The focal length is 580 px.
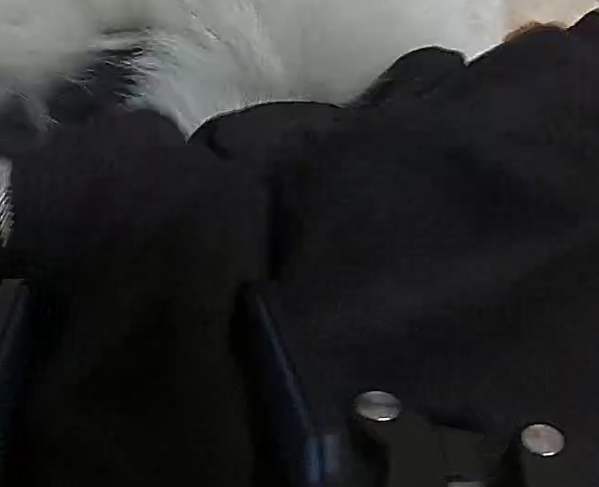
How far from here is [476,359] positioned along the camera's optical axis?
0.118 m

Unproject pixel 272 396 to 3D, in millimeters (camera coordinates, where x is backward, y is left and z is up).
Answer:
(-99, 4, -27)

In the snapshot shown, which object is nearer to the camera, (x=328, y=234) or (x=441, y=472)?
(x=441, y=472)

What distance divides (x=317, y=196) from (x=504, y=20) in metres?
0.232

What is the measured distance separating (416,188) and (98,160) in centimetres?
7.3

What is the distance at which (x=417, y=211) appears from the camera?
0.428 feet

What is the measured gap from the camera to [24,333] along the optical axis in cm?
9.8

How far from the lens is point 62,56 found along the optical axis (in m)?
0.155

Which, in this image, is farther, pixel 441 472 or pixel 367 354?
pixel 367 354

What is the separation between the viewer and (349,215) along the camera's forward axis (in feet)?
0.423

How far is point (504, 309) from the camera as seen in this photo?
123mm

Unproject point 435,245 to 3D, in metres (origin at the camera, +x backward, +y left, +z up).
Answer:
(-0.127, -0.031, -0.001)

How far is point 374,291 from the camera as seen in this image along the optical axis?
4.78 inches

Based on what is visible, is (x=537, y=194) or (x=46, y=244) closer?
(x=46, y=244)

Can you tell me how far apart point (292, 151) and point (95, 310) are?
0.194 ft

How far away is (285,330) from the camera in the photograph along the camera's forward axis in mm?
104

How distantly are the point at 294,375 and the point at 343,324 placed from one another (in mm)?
27

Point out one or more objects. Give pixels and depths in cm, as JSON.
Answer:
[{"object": "coat", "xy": [521, 213], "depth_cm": 13.4}]
